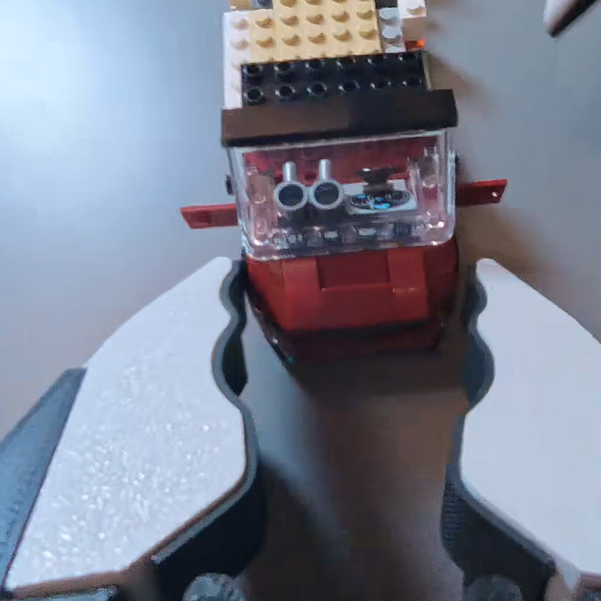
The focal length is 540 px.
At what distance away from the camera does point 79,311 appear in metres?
0.17

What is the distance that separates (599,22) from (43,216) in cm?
20.2

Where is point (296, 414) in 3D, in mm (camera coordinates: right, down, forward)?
(0, 32, 151)

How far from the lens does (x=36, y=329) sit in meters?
0.17

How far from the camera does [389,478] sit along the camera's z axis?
0.467 ft

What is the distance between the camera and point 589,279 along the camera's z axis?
0.506 feet

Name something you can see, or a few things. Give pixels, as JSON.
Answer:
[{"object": "clear windscreen", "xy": [347, 207]}]

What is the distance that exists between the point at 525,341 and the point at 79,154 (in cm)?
15.7

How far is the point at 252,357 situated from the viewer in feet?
0.52

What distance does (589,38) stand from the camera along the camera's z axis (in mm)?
184

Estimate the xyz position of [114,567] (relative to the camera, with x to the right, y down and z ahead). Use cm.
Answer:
(-2.1, 3.1, 6.4)

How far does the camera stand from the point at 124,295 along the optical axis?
6.66 inches

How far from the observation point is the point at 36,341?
0.548 ft
